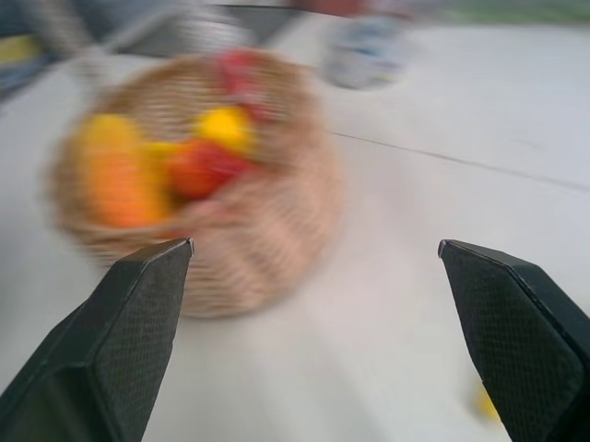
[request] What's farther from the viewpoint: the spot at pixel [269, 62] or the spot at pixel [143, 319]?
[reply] the spot at pixel [269, 62]
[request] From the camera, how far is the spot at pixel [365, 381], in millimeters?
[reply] 215 mm
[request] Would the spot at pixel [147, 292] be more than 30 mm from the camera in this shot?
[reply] yes
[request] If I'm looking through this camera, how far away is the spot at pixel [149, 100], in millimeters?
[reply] 322 mm
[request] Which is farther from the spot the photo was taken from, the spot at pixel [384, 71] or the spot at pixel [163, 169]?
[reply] the spot at pixel [384, 71]
